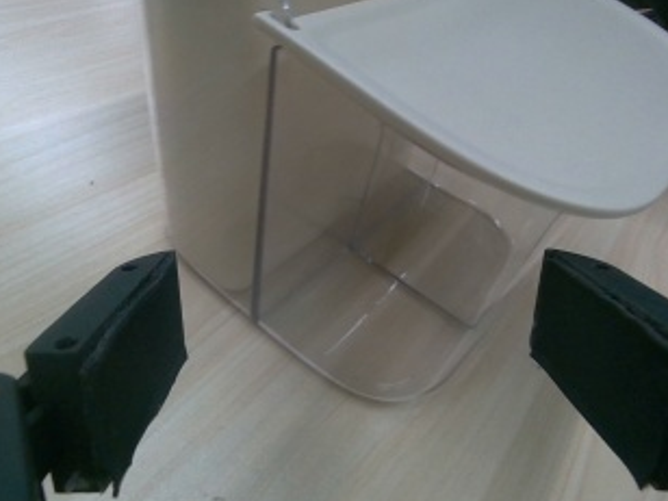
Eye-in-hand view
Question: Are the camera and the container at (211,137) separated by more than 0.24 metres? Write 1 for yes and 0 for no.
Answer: 0

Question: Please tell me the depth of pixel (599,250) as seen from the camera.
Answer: About 0.274 metres.

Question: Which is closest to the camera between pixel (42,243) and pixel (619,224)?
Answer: Pixel (42,243).

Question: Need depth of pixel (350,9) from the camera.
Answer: About 0.126 metres.

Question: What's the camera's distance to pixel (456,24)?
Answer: About 0.134 metres.

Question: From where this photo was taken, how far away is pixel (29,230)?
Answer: About 0.205 metres.

